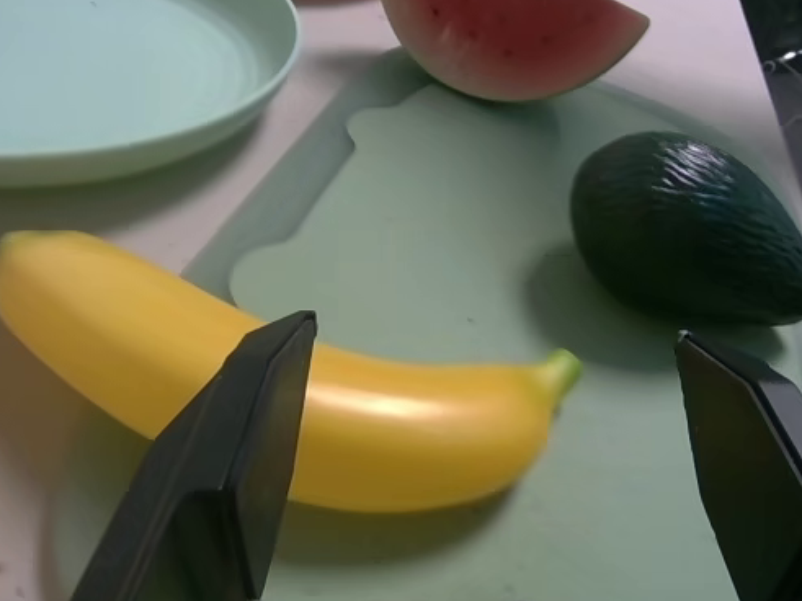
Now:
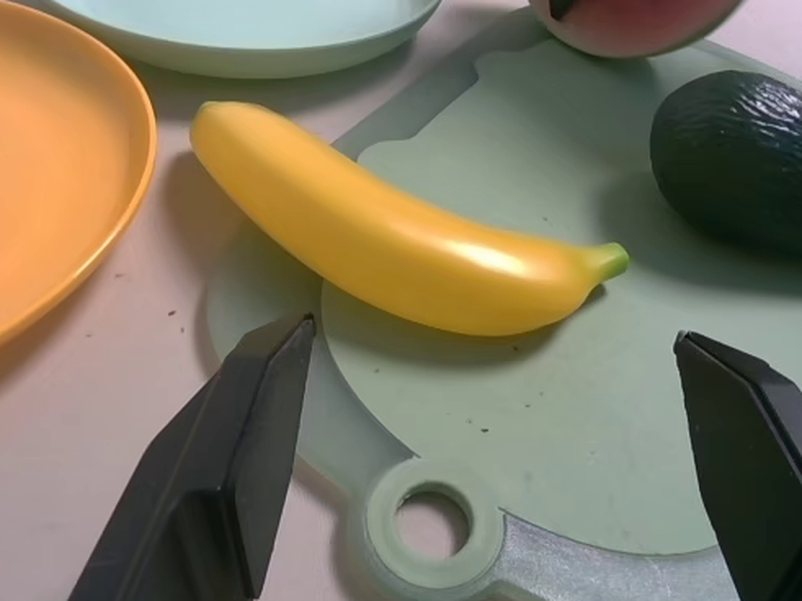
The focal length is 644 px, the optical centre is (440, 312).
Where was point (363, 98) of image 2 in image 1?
[221, 189]
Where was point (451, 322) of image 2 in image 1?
[400, 507]
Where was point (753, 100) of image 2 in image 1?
[684, 168]
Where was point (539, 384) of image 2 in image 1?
[515, 555]
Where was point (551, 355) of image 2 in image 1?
[518, 508]
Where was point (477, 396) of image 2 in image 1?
[446, 593]
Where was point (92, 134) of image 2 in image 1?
out of view
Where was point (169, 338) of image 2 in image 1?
out of view
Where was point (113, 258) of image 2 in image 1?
out of view
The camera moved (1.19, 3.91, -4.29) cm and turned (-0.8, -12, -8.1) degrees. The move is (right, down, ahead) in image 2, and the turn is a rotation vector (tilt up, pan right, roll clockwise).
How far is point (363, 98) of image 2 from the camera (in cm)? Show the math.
Match in image 1: (221, 189)
Lens distortion: small
Corrected for the turn = (221, 189) rotated by (0.8, 12, 8.1) degrees = (382, 166)
Disparity in y = 166 - 98 = 68 px
Pixels from centre = 166 - 312 = -146 px
Depth = (focal length * move down - pixels from centre * move ahead) / disparity = (644 * 3.91 - (-146) * (-4.29)) / 68 = (2518.04 - 626.34) / 68 = 1891.7 / 68 = 27.8 cm
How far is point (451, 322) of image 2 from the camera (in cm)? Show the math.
Match in image 1: (400, 507)
Lens distortion: small
Corrected for the turn = (400, 507) rotated by (0.8, 12, 8.1) degrees = (508, 500)
Disparity in y = 500 - 322 = 178 px
Pixels from centre = 500 - 312 = 188 px
Depth = (focal length * move down - pixels from centre * move ahead) / disparity = (644 * 3.91 - 188 * (-4.29)) / 178 = (2518.04 - (-806.52)) / 178 = 3324.56 / 178 = 18.7 cm
